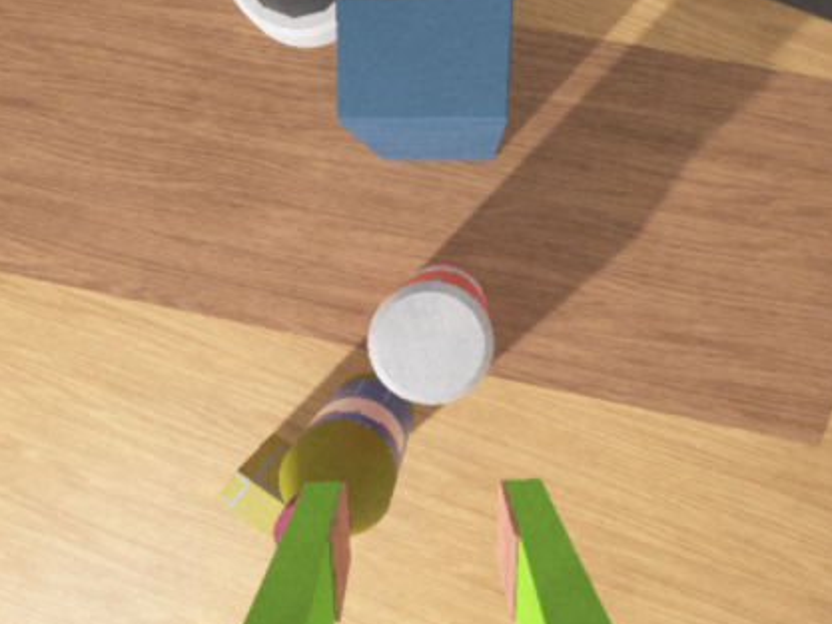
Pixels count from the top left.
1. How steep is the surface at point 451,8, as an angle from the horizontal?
0°
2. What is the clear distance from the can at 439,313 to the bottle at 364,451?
3 cm
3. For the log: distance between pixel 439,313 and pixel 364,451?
8 cm
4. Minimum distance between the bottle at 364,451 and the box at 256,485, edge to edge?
3 cm
